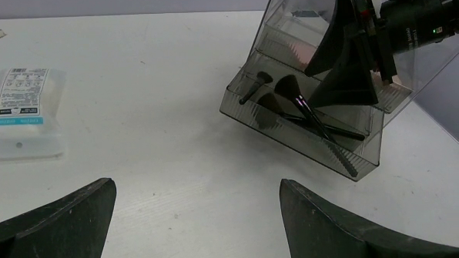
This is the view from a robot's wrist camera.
[request] What is the separation between the fingertips and the drawer seen at 274,130 in inches?
[reply] 13.1 inches
[request] Which way, and how far, should the hand shift sideways to be centered on the white packet seen at 20,106 in inches?
[reply] left 10.1 inches
[request] how far forward along the gripper's axis is the white packet seen at 20,106 relative to the finger tips
I need it in inches.
[reply] 9.1 inches
